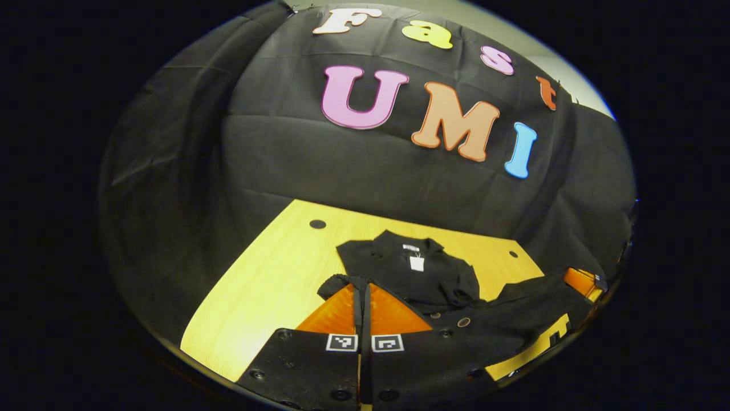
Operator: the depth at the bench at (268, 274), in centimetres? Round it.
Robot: 32
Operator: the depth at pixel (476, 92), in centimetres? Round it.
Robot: 46
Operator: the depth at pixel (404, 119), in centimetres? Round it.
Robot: 55
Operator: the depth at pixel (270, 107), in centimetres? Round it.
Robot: 53
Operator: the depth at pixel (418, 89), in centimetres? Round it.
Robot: 49
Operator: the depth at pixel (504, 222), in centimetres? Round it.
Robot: 69
